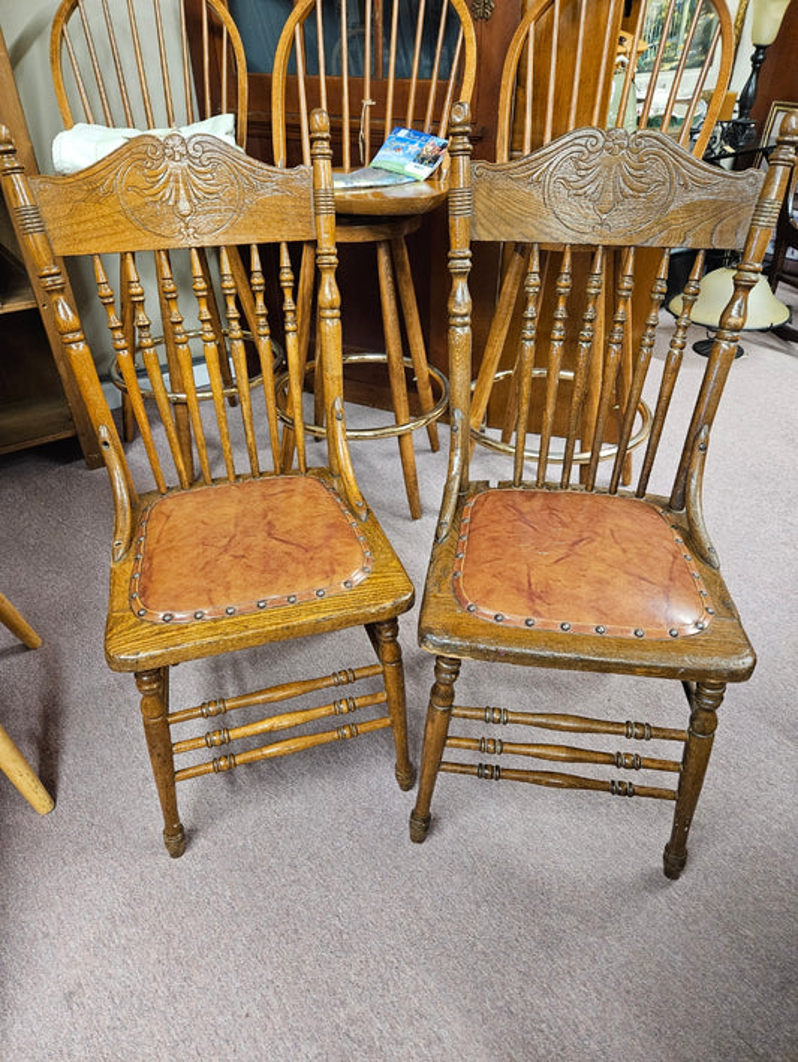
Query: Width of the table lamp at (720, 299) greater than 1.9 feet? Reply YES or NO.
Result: NO
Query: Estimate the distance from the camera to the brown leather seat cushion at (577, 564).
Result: 3.4 feet
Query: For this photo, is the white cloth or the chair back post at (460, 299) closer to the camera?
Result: the chair back post
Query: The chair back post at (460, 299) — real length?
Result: 1.8 feet
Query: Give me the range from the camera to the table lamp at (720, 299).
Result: 8.1 feet
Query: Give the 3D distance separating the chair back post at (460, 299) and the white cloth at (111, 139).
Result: 2.6 feet
